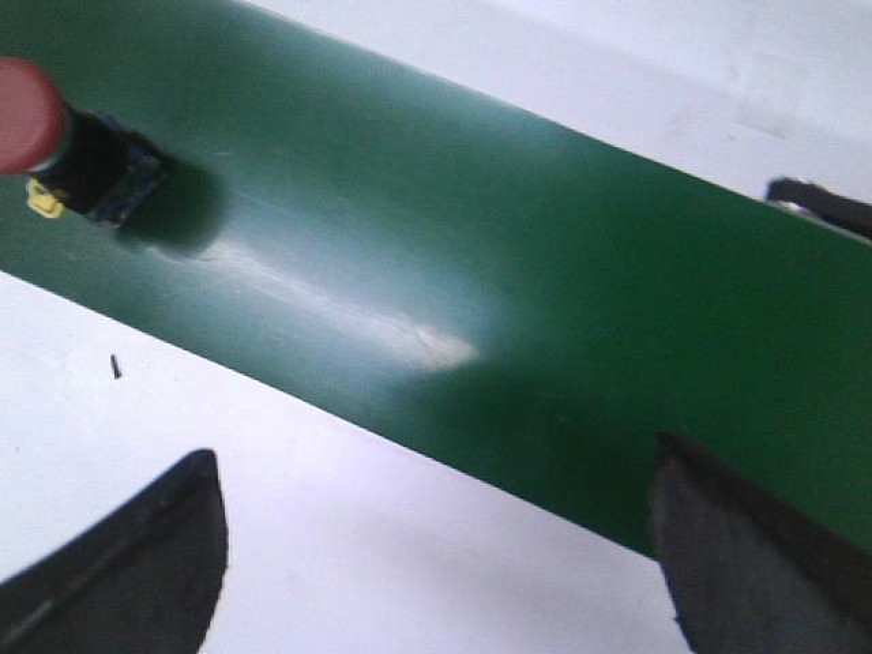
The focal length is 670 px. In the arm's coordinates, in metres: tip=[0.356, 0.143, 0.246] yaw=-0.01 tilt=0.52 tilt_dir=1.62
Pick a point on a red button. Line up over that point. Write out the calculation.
Red button: at (32, 102)
Spot straight below the gripper: (459, 453)
Offset right in the picture: about -0.130 m
Offset up in the picture: about 0.114 m
Picture right, in the arm's axes = (cos(yaw), sin(yaw)) = (cos(-0.01), sin(-0.01)) = (1.000, -0.010)
Picture up, in the arm's axes = (-sin(yaw), cos(yaw)) = (0.010, 1.000)
Move = offset right * picture right + offset up * picture up = -0.130 * (1.000, -0.010) + 0.114 * (0.010, 1.000) = (-0.129, 0.115) m
Goal = tip + move = (0.356, 0.143) + (-0.129, 0.115) = (0.227, 0.258) m
Distance to move = sqrt((-0.129)^2 + 0.115^2) = 0.173 m
Lined up to begin with (within 0.02 m)? 0.173 >= 0.02, so no
